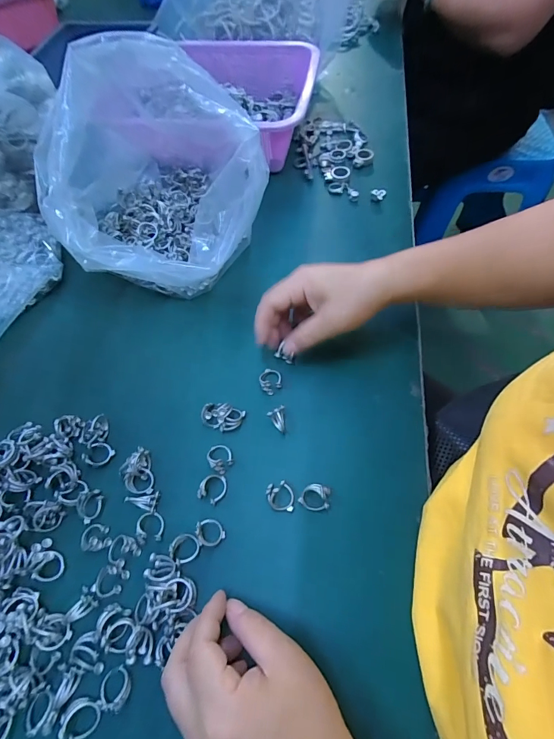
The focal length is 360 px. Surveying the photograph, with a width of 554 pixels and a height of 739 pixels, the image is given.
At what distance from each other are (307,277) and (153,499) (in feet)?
0.75

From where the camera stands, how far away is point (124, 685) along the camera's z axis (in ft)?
0.78

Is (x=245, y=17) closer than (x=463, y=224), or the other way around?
(x=245, y=17)

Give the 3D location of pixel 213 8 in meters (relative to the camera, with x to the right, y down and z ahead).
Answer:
(-0.104, -0.594, 0.586)

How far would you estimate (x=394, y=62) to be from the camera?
616mm

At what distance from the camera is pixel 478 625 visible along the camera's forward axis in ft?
0.54

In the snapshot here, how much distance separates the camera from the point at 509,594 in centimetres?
16.0

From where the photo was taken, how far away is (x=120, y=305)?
416 mm

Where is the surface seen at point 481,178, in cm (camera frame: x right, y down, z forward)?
(51.3, -47.8, 89.4)

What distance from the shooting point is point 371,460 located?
313mm

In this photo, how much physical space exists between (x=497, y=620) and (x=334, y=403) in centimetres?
20.2

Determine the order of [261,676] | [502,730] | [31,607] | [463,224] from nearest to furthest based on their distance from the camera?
[502,730], [261,676], [31,607], [463,224]

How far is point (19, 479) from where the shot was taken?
30.7 cm

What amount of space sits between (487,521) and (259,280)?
0.34 metres

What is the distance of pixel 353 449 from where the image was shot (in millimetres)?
319

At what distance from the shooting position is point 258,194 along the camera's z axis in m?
0.35

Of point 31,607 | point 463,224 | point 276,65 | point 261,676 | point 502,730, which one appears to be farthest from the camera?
point 463,224

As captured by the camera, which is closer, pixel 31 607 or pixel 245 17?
pixel 31 607

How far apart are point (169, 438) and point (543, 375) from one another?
285 mm

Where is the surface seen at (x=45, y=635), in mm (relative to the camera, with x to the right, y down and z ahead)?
(-160, 184, 247)

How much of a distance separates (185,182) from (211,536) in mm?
398

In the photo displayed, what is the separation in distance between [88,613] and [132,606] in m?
0.03

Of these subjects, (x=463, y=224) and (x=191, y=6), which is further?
(x=463, y=224)
